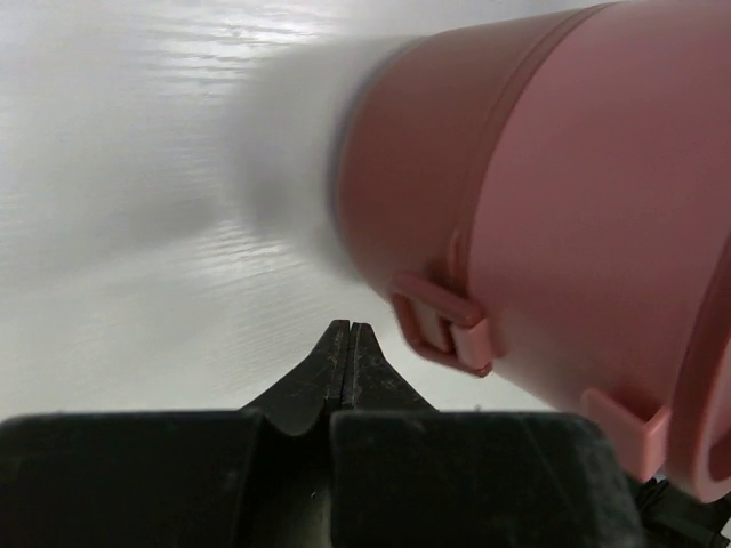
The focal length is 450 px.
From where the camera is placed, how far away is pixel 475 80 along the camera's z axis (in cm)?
14.6

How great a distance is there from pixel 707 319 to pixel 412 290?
80mm

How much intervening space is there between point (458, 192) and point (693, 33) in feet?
0.221

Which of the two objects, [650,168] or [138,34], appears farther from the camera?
[138,34]

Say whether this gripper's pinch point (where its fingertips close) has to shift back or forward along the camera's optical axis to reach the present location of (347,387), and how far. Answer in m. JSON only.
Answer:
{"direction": "back", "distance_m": 0.060}

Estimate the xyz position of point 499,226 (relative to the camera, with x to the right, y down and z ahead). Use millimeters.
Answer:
(37, -15, 126)

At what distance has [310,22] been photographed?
18.0cm

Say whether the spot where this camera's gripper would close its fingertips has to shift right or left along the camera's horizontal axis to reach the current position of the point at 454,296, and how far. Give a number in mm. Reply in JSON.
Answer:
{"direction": "right", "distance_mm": 33}

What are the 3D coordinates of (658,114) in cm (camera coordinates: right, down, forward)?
(6.6, -3.8, 10.1)

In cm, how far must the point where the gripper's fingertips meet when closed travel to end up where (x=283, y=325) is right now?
8.2

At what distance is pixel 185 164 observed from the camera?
17.2 centimetres

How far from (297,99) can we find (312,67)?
1.5 centimetres

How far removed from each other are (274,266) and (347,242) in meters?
0.036

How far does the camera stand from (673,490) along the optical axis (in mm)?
435

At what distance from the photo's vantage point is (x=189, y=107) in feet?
0.545

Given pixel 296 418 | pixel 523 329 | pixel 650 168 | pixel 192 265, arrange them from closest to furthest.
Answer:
pixel 296 418 → pixel 650 168 → pixel 523 329 → pixel 192 265

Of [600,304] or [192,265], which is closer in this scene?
[600,304]

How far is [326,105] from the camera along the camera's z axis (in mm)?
196

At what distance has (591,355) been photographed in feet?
0.372

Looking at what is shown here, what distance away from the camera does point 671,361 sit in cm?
9.8

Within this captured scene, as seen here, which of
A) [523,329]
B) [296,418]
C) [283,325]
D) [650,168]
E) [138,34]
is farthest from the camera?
[283,325]

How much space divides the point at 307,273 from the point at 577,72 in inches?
5.64

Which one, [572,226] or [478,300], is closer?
[572,226]

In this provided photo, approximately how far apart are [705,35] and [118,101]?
0.173 m

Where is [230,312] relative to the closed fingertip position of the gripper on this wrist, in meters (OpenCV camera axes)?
(-0.057, -0.002, 0.054)

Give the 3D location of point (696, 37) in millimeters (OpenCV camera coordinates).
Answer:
(78, -58, 105)

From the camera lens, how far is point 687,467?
11.0 centimetres
